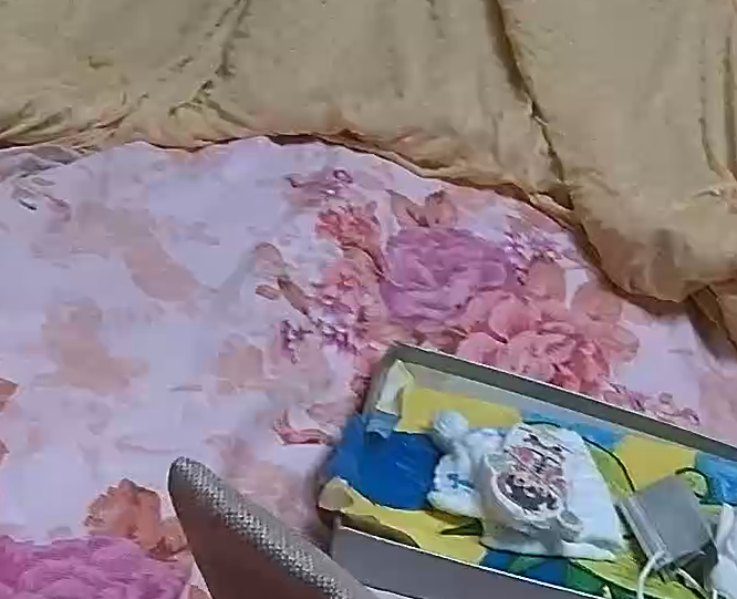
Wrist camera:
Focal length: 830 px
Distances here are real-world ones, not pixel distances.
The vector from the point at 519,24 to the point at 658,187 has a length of 25.8 cm.
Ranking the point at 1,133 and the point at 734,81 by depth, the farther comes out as the point at 734,81.
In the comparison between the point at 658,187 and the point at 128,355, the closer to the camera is the point at 128,355.
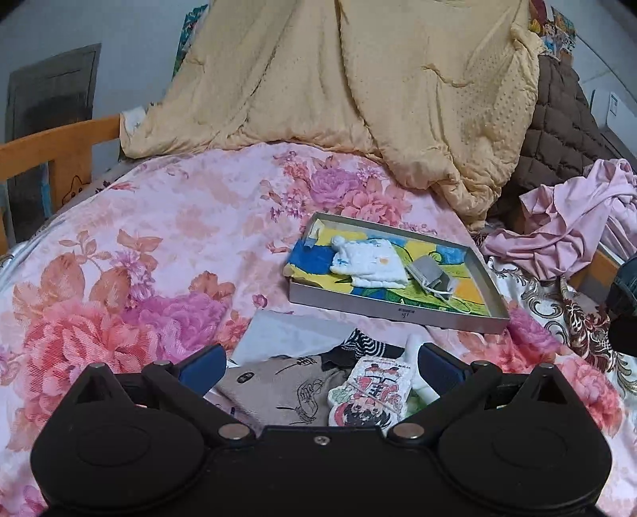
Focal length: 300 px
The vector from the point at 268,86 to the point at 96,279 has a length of 73.4 cm.
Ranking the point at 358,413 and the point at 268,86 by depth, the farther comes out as the point at 268,86.
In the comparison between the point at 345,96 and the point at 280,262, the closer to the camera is the point at 280,262.
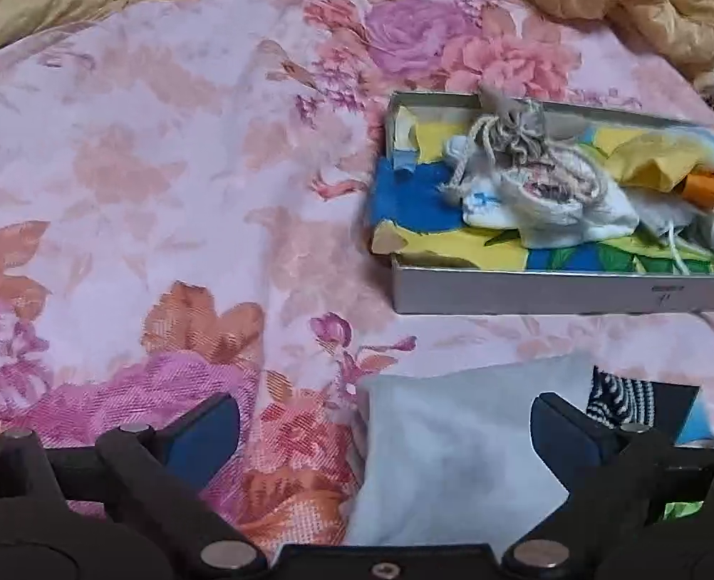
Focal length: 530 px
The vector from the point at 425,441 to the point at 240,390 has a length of 7.7 cm.
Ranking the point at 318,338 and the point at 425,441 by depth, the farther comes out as the point at 318,338.
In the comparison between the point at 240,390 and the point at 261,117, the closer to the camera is the point at 240,390.
